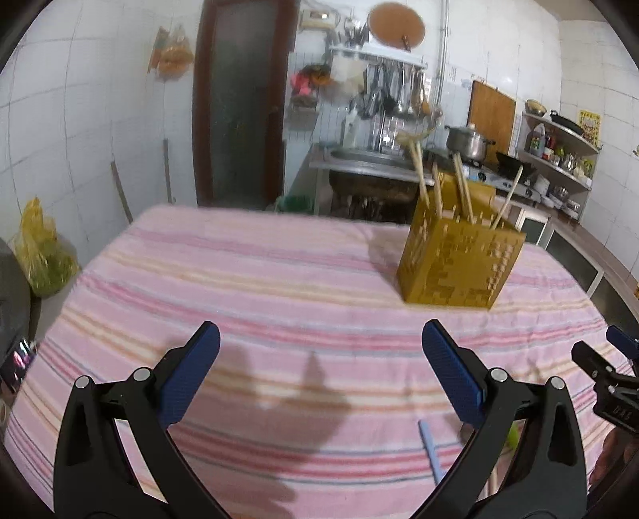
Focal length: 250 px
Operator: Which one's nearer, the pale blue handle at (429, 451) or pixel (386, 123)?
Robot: the pale blue handle at (429, 451)
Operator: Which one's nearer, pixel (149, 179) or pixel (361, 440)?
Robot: pixel (361, 440)
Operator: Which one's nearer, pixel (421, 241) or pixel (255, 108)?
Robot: pixel (421, 241)
